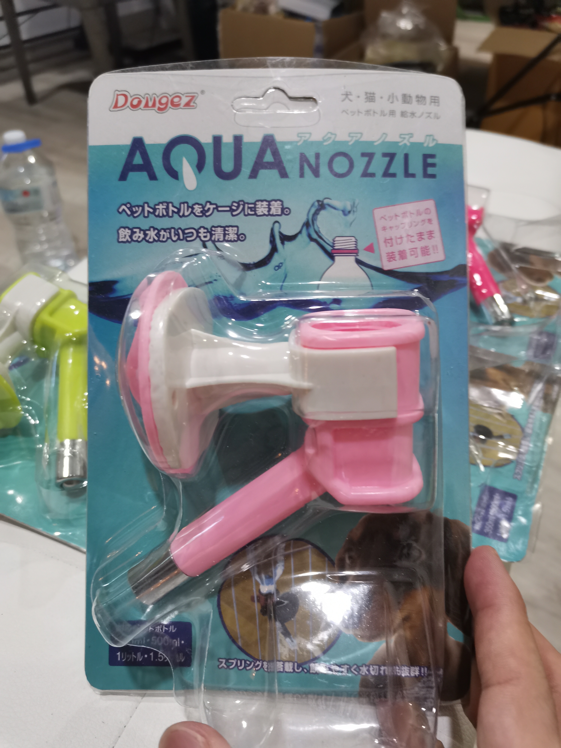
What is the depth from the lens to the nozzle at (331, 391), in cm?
17.5
